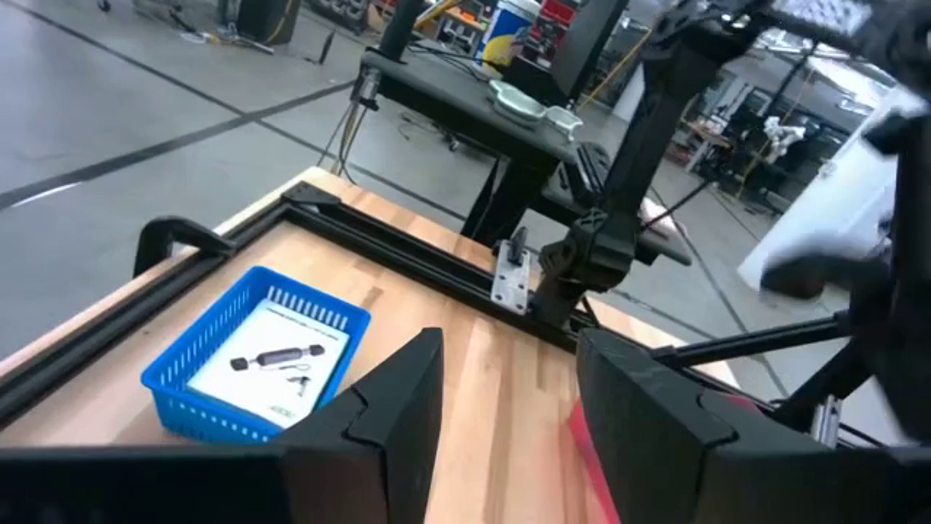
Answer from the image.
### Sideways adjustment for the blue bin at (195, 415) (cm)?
left: 19.2 centimetres

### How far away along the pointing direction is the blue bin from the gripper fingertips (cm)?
16.0 centimetres

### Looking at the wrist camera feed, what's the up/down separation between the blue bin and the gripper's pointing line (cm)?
down: 14.3 centimetres

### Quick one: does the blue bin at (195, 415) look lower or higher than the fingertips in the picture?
lower

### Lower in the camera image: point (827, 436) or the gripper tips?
point (827, 436)

